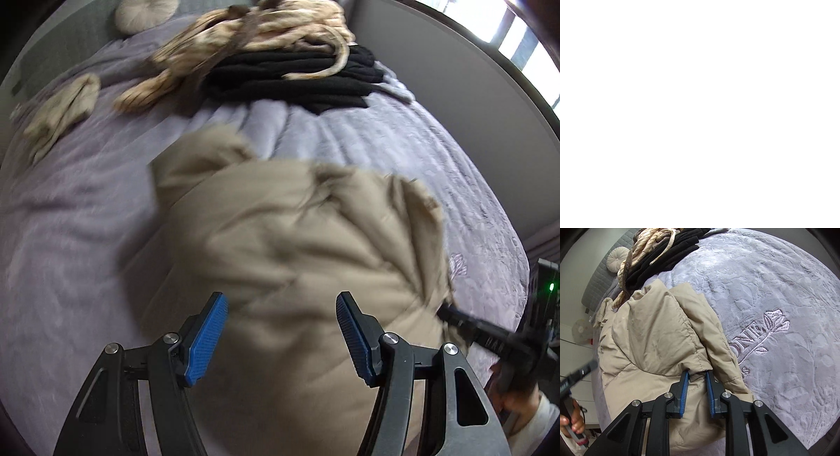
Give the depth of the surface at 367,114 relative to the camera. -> 38.1cm
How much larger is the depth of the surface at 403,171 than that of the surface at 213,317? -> 22.2cm
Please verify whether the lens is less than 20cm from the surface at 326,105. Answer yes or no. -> no
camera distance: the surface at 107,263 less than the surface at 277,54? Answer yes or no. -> yes
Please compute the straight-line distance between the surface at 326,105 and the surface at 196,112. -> 25.4cm
